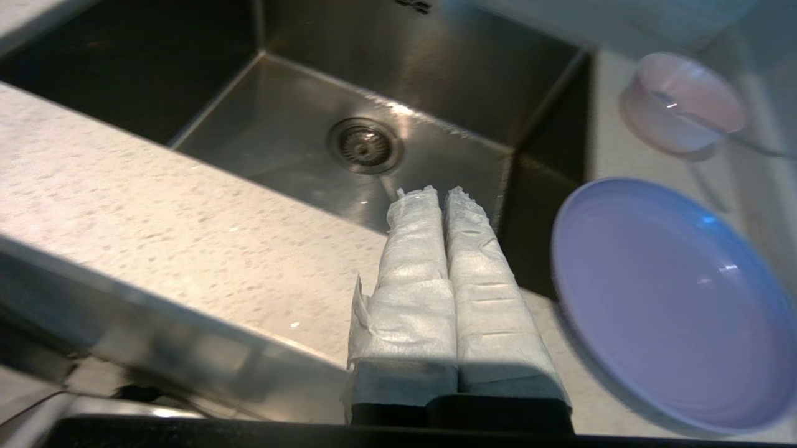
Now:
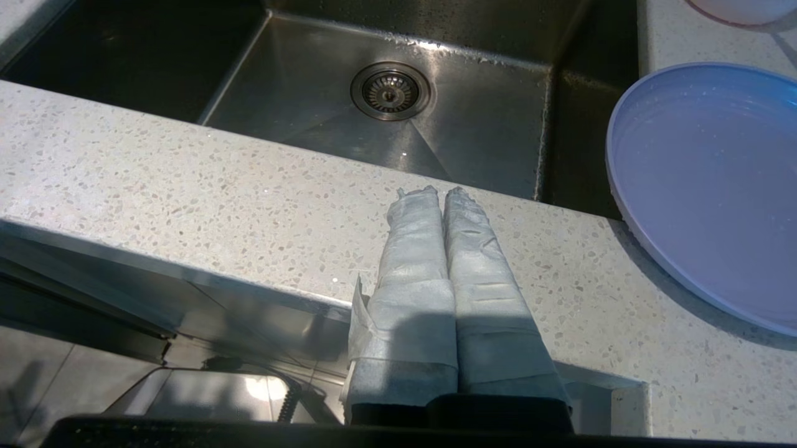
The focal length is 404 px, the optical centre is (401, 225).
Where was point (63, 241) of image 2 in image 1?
[20, 250]
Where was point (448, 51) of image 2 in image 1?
[422, 119]
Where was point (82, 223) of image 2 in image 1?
[46, 235]
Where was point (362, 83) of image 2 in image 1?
[339, 133]
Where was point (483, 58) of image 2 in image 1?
[453, 131]
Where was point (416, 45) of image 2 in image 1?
[393, 108]
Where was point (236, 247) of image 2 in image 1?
[206, 281]
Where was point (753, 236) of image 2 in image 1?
[663, 332]
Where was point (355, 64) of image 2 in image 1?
[335, 114]
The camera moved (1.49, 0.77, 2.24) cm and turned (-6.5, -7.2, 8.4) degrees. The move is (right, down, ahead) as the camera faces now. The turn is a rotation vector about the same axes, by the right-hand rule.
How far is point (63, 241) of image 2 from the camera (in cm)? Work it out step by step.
In image 1: (20, 250)
Lens distortion: small
Corrected for the turn = (20, 250) rotated by (6.5, 7.2, -8.4) degrees = (112, 250)
Shift in x = 112 - 63 = 49 px
Pixels from centre = 112 - 401 = -289 px
Depth = (focal length * move right - pixels from centre * move ahead) / shift = (404 * 1.49 - (-289) * 2.24) / 49 = (601.96 - (-647.36)) / 49 = 1249.32 / 49 = 25.5 cm
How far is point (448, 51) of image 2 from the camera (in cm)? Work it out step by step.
In image 1: (422, 119)
Lens distortion: small
Corrected for the turn = (422, 119) rotated by (6.5, 7.2, -8.4) degrees = (455, 61)
Shift in y = 61 - 51 = 10 px
Pixels from centre = 61 - 225 = -164 px
Depth = (focal length * move down - pixels from centre * move ahead) / shift = (404 * 0.77 - (-164) * 2.24) / 10 = (311.08 - (-367.36)) / 10 = 678.44 / 10 = 67.8 cm
